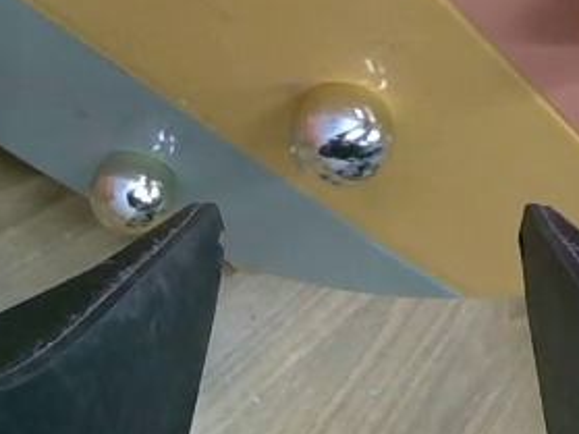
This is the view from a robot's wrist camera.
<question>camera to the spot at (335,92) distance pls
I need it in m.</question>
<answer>0.17 m, roughly.</answer>
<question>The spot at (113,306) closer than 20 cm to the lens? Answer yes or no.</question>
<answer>Yes</answer>
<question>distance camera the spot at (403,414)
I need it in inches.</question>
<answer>It's about 15 in away.</answer>
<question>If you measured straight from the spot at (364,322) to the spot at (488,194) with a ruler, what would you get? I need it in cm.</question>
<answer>It comes to 18 cm.</answer>
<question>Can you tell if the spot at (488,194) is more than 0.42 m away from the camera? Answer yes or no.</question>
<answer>No</answer>
